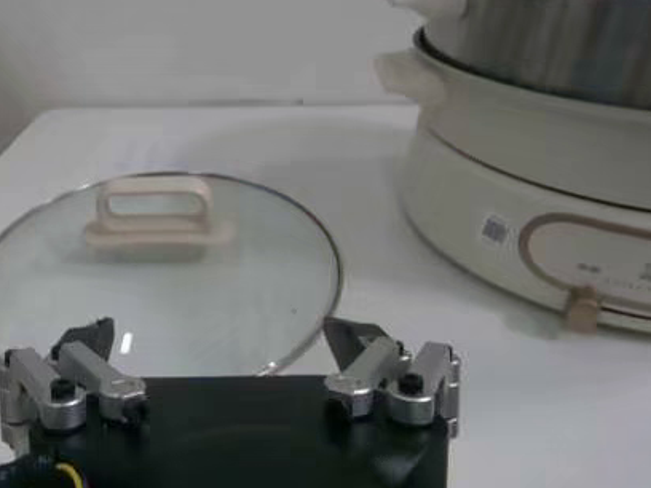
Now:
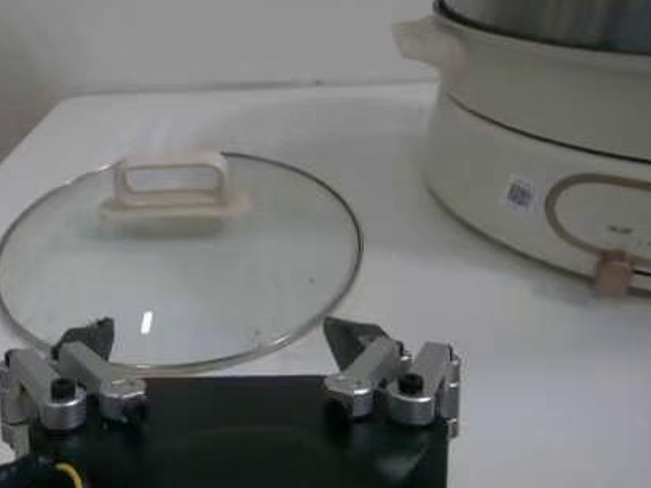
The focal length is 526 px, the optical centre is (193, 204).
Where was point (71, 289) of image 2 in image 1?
[51, 316]
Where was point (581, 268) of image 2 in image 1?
[552, 303]
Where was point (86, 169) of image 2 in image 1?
[67, 187]
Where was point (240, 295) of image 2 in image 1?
[221, 325]
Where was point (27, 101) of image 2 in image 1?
[6, 111]
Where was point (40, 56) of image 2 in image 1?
[20, 67]
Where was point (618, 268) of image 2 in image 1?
[586, 305]
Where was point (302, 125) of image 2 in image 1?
[283, 145]
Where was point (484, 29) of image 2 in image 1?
[462, 68]
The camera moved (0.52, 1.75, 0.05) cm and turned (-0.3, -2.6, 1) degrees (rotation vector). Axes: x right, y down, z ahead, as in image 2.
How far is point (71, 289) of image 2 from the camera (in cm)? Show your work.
Same point in image 1: (51, 316)
Lens distortion: small
Without the rotation = (51, 316) rotated by (0.3, 2.6, -1) degrees = (78, 314)
Shift in y = 314 - 289 = 25 px
Pixels from centre = 314 - 204 = 110 px
Depth = (focal length × move down - pixels from centre × move ahead) / shift = (526 × 1.75 - 110 × 0.05) / 25 = (920.5 - 5.5) / 25 = 915 / 25 = 36.6 cm
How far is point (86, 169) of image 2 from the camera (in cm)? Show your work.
Same point in image 1: (67, 187)
Lens distortion: small
Without the rotation = (67, 187) rotated by (0.3, 2.6, -1) degrees = (92, 186)
Shift in y = 186 - 169 = 17 px
Pixels from centre = 186 - 204 = -18 px
Depth = (focal length × move down - pixels from centre × move ahead) / shift = (526 × 1.75 - (-18) × 0.05) / 17 = (920.5 - (-0.9)) / 17 = 921.4 / 17 = 54.2 cm
